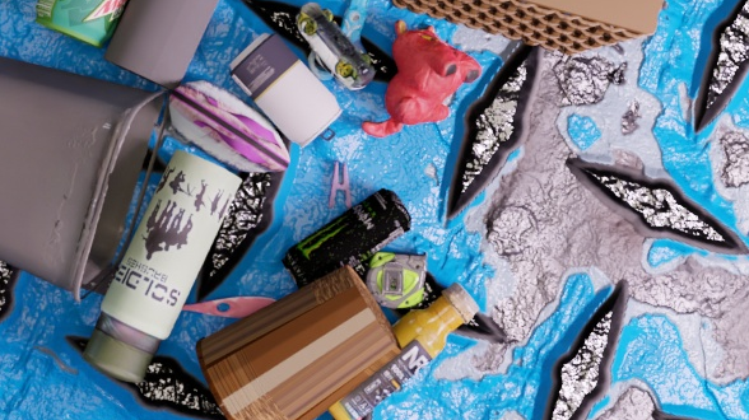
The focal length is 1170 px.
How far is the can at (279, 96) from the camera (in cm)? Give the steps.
Edges: (246, 46), (323, 131)
Physical span ≈ 11.8 cm
Span in pixels = √((323 − 246)² + (131 − 46)²) = 115 px
Distance = focal length × physical span / span in pixels = 1170 × 11.8 / 115 = 120.1 cm
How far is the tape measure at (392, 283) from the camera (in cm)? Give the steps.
Edges: (365, 277), (426, 277)
Physical span ≈ 6.4 cm
Span in pixels = 426 − 365 = 61 px
Distance = focal length × physical span / span in pixels = 1170 × 6.4 / 61 = 122.8 cm
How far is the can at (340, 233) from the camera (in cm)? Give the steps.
Edges: (289, 273), (403, 203)
Physical span ≈ 13.8 cm
Span in pixels = √((403 − 289)² + (273 − 203)²) = 134 px
Distance = focal length × physical span / span in pixels = 1170 × 13.8 / 134 = 120.5 cm
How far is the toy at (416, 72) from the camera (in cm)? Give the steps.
Edges: (428, 26), (391, 134)
Physical span ≈ 12.0 cm
Span in pixels = √((428 − 391)² + (134 − 26)²) = 114 px
Distance = focal length × physical span / span in pixels = 1170 × 12.0 / 114 = 123.2 cm
